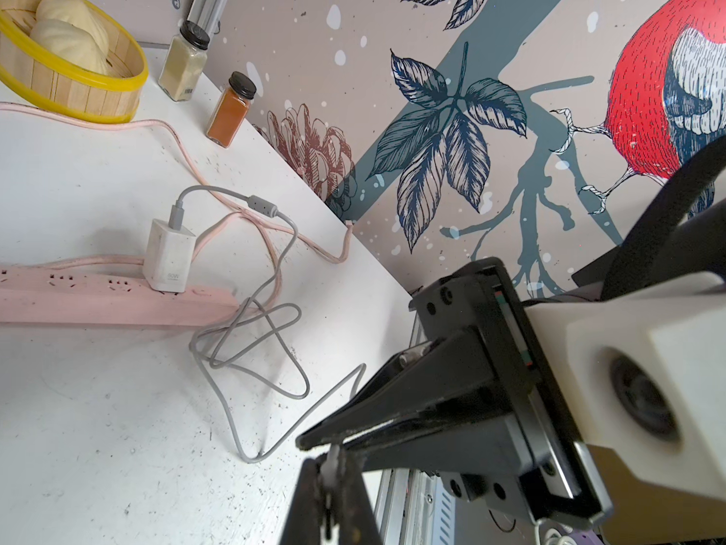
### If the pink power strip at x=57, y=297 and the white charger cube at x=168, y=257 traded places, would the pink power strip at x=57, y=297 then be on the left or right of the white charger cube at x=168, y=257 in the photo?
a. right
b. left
a. right

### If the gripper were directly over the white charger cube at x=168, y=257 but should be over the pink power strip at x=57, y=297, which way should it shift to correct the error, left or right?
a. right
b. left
b. left

